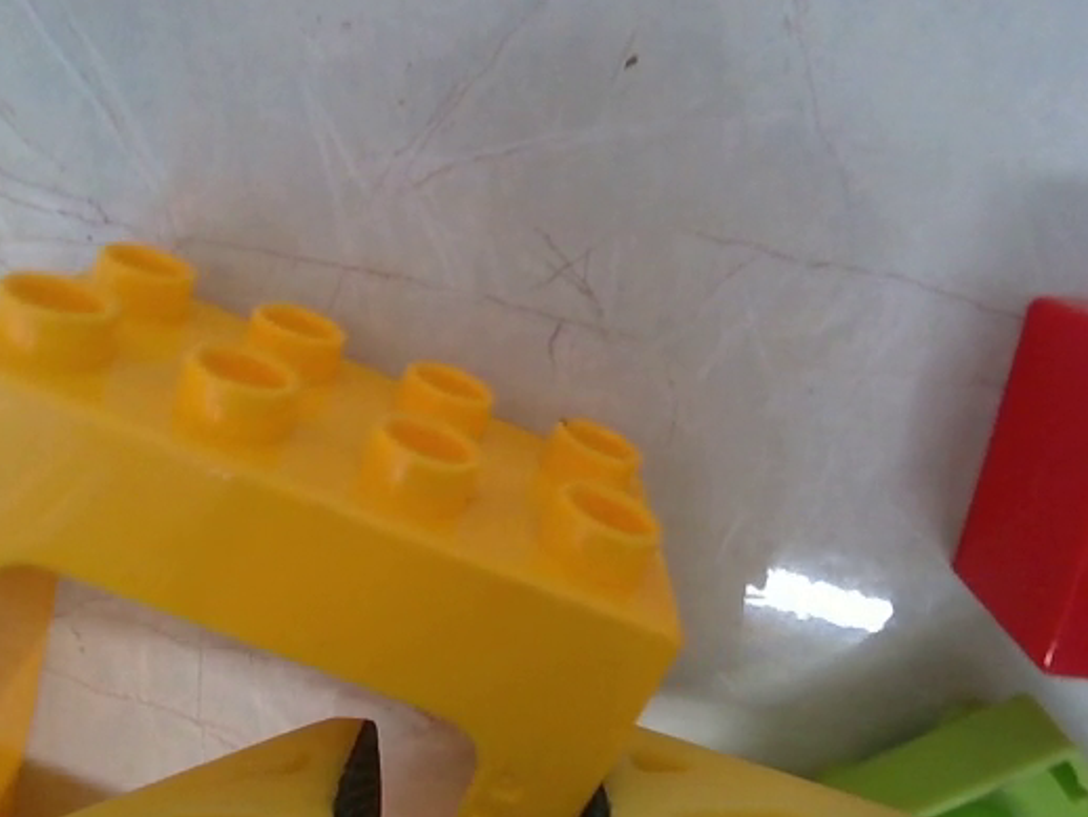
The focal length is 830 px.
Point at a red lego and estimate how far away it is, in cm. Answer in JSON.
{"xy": [1051, 553], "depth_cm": 7.4}
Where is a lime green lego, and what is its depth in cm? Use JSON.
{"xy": [994, 773], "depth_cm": 8.5}
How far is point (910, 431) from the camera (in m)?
0.087
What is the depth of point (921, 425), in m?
0.086
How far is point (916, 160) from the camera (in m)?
0.077
